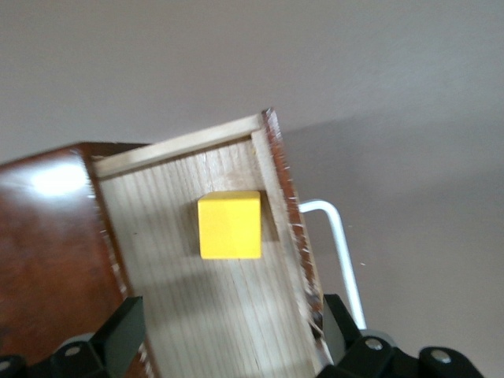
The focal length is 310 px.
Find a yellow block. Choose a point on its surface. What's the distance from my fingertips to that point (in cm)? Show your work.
Where the fingertips would meet: pixel (233, 301), depth ≈ 16.4 cm
Yellow block: pixel (228, 214), depth ≈ 20.9 cm
Ahead = object depth − fingertip depth = 20.9 − 16.4 = 4.5 cm
Right of the fingertips ≈ -0.6 cm
Down from the fingertips ≈ -4.3 cm
Distance = √(ahead² + right² + down²) = √(4.5² + (-0.6)² + (-4.3)²) = 6.3 cm
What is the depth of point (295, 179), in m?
0.397
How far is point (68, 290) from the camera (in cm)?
20.4
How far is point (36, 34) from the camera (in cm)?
39.6
